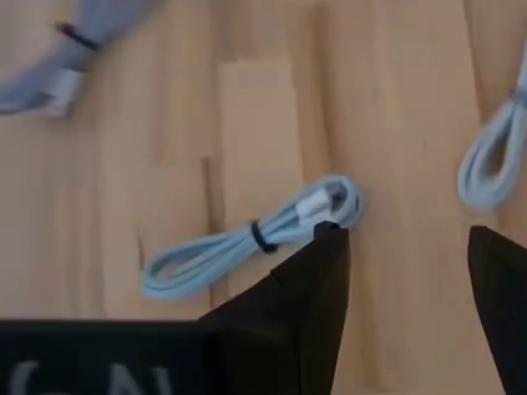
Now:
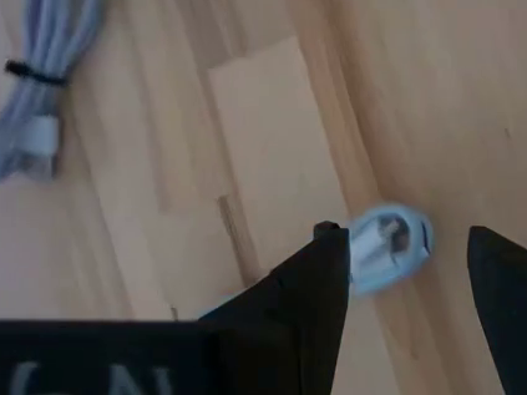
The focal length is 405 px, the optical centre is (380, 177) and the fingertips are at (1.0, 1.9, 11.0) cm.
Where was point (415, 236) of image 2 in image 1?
[350, 200]
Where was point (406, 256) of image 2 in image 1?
[341, 212]
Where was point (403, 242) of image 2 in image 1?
[341, 203]
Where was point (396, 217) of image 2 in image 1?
[340, 184]
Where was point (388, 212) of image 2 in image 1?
[334, 181]
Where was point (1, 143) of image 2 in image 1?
[30, 84]
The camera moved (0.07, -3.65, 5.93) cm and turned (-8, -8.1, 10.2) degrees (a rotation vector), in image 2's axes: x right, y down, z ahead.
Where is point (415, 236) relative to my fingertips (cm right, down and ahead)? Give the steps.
Match in image 1: (350, 200)
Lens distortion: small
With the camera's turn undone = (350, 200) rotated by (8, 8.1, -10.2) degrees = (407, 143)
Disparity in y = 143 - 236 = -93 px
Pixels from centre = 143 - 177 = -34 px
Depth = (focal length · move down - pixels from centre · move ahead) / disparity = (405 · (-3.65) - (-34) · 5.93) / (-93) = (-1478.25 - (-201.62)) / (-93) = -1276.63 / (-93) = 13.7 cm
Right of the camera = (x - centre x) · depth / focal length = (415 - 380) · 13.7 / 405 = 1.2 cm
Down from the camera = (y - centre y) · depth / focal length = (236 - 177) · 13.7 / 405 = 2.0 cm
From the fingertips = (right, down, depth) - fingertips = (1.2, 2.0, 13.7) - (1.0, 1.9, 11.0) = (0.2, 0.1, 2.7) cm
Between the fingers? no
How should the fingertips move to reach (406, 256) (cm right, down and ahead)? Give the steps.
Match in image 1: (341, 212)
Lens distortion: small
With the camera's turn undone = (341, 212) rotated by (8, 8.1, -10.2) degrees = (400, 157)
Disparity in y = 157 - 256 = -99 px
Pixels from centre = 157 - 177 = -20 px
Depth = (focal length · move down - pixels from centre · move ahead) / disparity = (405 · (-3.65) - (-20) · 5.93) / (-99) = (-1478.25 - (-118.6)) / (-99) = -1359.65 / (-99) = 13.7 cm
Right of the camera = (x - centre x) · depth / focal length = (406 - 380) · 13.7 / 405 = 0.9 cm
Down from the camera = (y - centre y) · depth / focal length = (256 - 177) · 13.7 / 405 = 2.7 cm
From the fingertips = (right, down, depth) - fingertips = (0.9, 2.7, 13.7) - (1.0, 1.9, 11.0) = (-0.1, 0.8, 2.7) cm
Between the fingers? no
